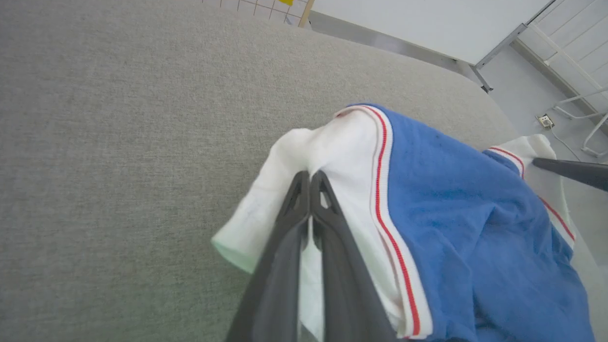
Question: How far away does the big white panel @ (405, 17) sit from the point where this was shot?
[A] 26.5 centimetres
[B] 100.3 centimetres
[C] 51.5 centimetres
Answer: [B]

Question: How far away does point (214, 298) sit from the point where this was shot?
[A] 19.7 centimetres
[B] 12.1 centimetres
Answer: [B]

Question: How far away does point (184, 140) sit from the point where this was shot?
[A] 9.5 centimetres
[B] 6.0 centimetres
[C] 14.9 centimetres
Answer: [C]

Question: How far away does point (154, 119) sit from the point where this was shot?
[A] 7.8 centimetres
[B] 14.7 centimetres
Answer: [B]

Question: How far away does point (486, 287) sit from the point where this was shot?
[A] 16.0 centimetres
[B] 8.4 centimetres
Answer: [A]

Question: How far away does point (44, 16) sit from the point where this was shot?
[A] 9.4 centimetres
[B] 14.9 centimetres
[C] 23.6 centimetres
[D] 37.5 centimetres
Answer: [B]

